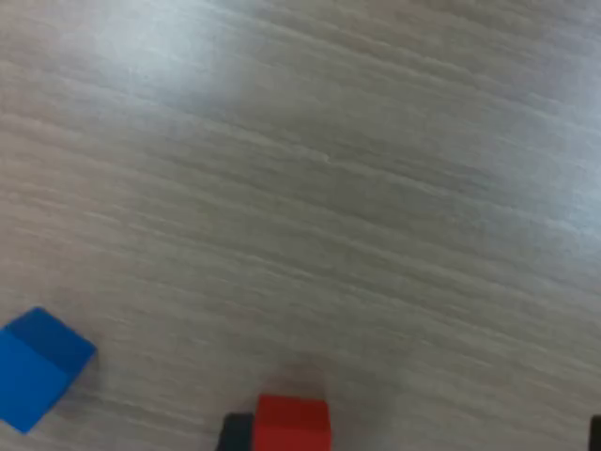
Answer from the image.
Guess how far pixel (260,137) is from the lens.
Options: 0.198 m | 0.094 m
0.198 m
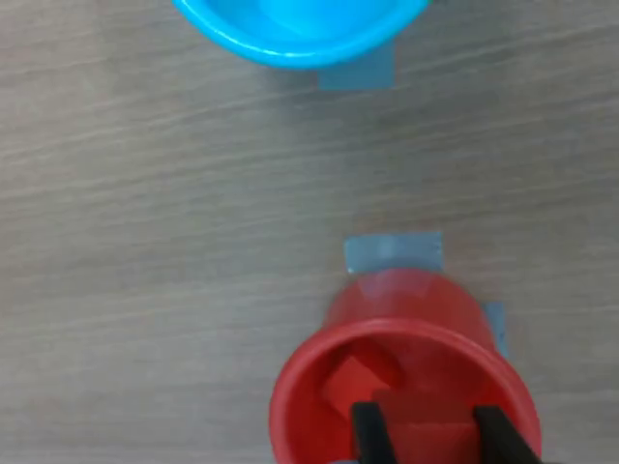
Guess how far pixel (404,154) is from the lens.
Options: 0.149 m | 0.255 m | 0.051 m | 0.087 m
0.255 m
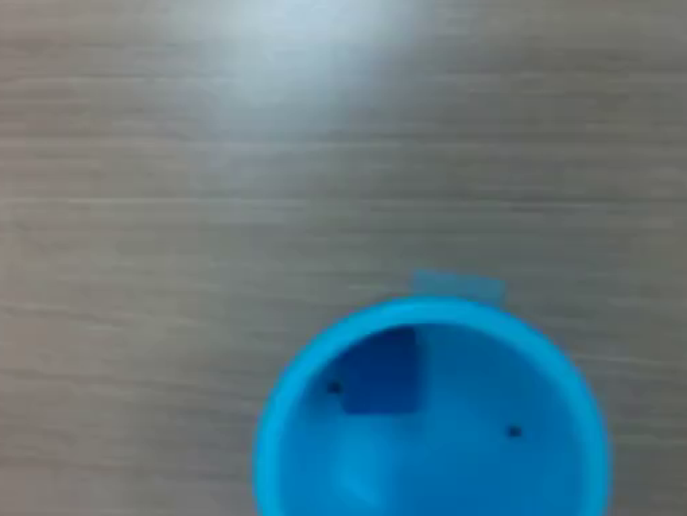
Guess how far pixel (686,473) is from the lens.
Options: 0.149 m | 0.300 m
0.300 m
